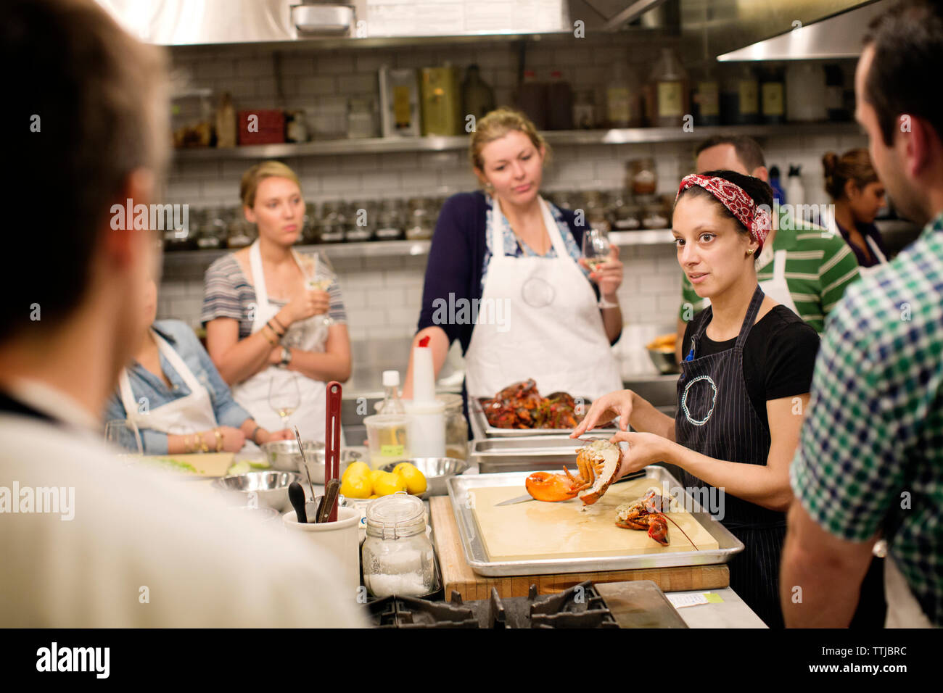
Question: The metal tray near <581, 563> — how long is it? A rough figure will do.
Answer: 0.5 metres

Question: Estimate the glass mason jar near <398, 548>'s real width, not how big it looks in the image. A rough figure will do.
Answer: 0.1 metres

Question: The length of the stainless steel bowl near <311, 454> is what? A rough figure will do.
Answer: 0.2 metres

Question: Is the chef's knife near <532, 498> or is the metal tray near <581, 563> the farther one from the camera?
Answer: the chef's knife

